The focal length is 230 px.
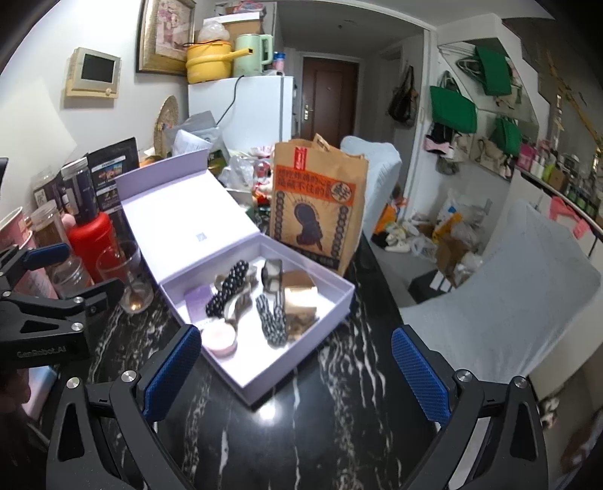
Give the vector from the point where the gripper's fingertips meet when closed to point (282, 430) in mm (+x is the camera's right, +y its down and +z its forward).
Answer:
(-19, 168, 90)

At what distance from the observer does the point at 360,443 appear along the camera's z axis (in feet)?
0.667

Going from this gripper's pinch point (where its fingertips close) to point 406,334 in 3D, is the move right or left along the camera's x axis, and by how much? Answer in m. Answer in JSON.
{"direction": "right", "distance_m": 0.051}

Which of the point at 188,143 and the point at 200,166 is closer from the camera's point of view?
the point at 200,166

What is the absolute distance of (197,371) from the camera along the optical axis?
10.79 inches

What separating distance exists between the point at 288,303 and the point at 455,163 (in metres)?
2.124

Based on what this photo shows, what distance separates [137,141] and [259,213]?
1.919 feet

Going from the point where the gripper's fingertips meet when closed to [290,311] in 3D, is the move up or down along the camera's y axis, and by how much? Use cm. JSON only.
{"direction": "down", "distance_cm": 3.7}

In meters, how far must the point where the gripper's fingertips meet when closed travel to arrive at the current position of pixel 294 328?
0.200

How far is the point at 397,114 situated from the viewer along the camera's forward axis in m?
1.709

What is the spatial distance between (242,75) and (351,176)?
0.945 m

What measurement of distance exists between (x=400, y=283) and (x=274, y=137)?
1.241 m

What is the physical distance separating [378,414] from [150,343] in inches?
13.66

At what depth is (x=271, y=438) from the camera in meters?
0.210

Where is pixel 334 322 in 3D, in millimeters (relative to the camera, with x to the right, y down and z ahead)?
(57, 99, 339)

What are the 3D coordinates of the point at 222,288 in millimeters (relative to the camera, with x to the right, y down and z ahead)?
(-112, 48, 336)

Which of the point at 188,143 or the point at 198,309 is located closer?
the point at 198,309

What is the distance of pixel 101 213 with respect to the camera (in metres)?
0.323

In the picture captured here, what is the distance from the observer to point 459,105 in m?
1.172

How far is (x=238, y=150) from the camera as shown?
1.007m

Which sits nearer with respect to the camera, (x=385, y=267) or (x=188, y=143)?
(x=188, y=143)

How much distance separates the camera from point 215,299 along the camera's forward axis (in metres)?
0.325

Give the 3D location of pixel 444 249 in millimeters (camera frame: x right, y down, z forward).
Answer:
(1175, -64, 1581)

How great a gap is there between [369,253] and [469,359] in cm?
49.2

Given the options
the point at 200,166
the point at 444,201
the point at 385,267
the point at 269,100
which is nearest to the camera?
the point at 200,166

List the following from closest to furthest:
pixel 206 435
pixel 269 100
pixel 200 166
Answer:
1. pixel 206 435
2. pixel 200 166
3. pixel 269 100

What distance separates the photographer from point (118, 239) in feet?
1.332
